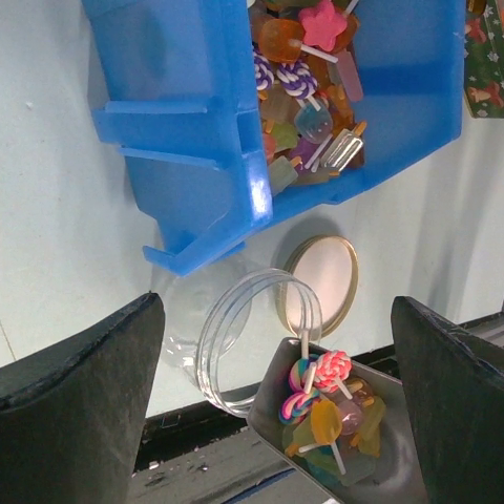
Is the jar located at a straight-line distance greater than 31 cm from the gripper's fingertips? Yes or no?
no
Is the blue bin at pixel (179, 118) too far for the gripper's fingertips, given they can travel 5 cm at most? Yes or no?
yes
